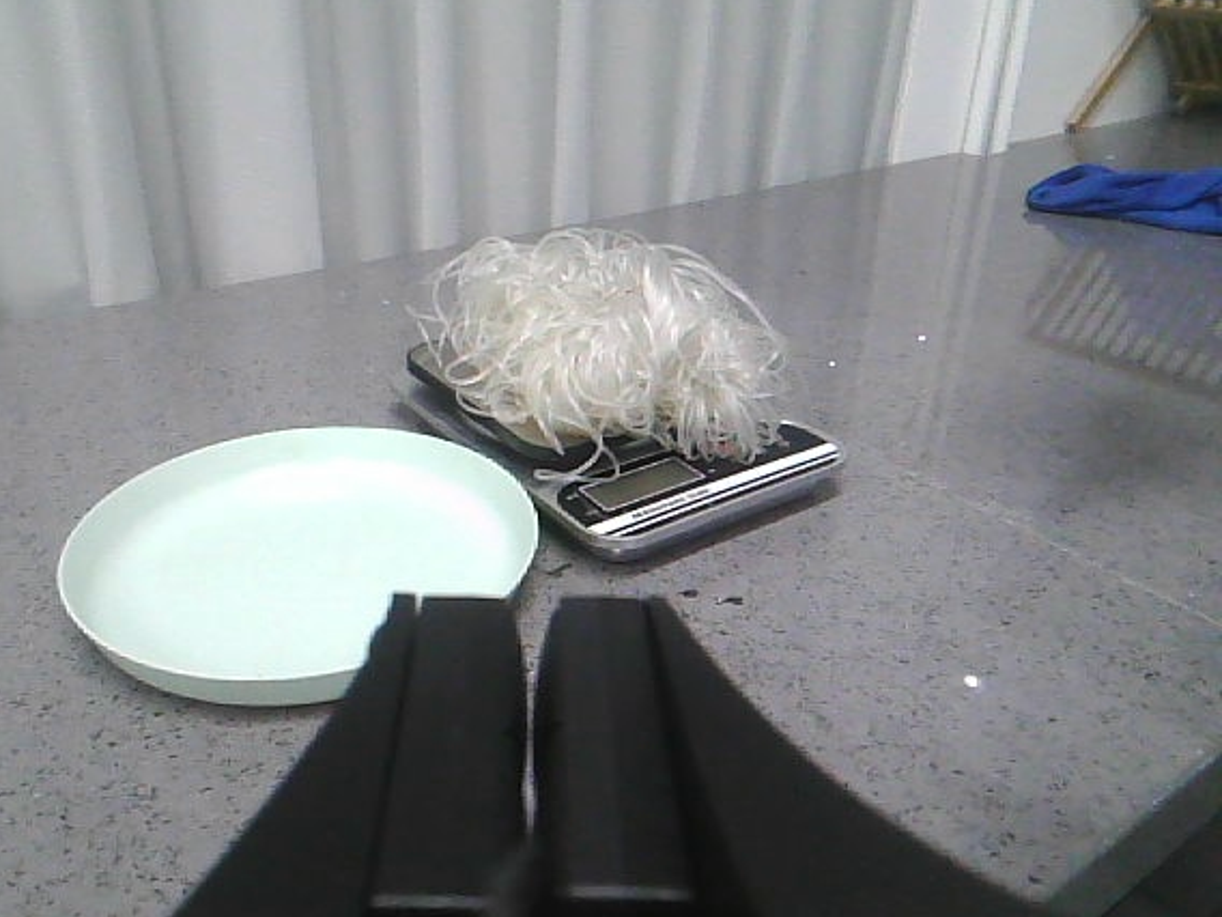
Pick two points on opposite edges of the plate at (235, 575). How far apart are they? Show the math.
Real size ≈ 17.5 cm
Edge pixels: (59, 567), (526, 567)
Apparent size = 526 - 59 = 467 px
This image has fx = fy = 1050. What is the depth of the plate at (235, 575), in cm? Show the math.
Depth = focal length × real size / apparent size = 1050 × 17.5 / 467 = 39.3 cm
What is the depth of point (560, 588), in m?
0.421
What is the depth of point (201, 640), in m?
0.384
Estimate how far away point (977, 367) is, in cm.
63.2
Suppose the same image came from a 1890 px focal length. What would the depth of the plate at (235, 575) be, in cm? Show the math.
Depth = focal length × real size / apparent size = 1890 × 17.5 / 467 = 70.8 cm
